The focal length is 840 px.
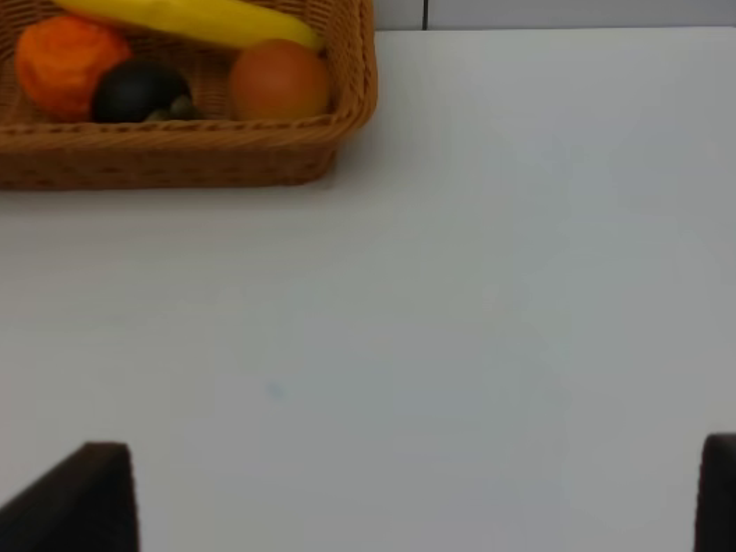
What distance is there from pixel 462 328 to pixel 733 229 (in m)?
0.189

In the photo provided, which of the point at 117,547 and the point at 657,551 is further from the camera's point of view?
the point at 657,551

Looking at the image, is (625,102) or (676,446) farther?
(625,102)

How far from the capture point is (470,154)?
1.866 ft

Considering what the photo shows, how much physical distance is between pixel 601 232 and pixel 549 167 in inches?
2.54

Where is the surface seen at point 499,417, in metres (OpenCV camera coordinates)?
(0.068, 0.073, 0.431)

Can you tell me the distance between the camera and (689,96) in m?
0.607

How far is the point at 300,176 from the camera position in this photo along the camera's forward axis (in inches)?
21.19

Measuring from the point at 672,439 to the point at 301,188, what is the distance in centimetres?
27.2

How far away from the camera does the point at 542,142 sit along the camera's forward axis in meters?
0.576

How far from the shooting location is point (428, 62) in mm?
641

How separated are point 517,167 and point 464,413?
0.197 m

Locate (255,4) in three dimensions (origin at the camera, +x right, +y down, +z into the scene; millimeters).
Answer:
(-81, -196, 610)

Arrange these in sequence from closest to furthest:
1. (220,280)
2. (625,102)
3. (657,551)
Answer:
(657,551) → (220,280) → (625,102)

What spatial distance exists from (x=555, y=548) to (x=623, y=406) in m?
0.089

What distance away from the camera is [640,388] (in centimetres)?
44.1

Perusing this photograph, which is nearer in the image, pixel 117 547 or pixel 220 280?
pixel 117 547

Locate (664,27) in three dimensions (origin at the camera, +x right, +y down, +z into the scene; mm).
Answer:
(235, -198, 665)

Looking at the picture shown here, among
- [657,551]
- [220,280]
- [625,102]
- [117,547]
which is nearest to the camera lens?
[117,547]

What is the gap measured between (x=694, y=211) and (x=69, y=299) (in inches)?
15.10

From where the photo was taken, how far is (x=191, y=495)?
40.5 centimetres

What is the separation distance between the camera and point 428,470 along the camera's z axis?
411 millimetres

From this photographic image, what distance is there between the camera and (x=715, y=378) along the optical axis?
444 millimetres
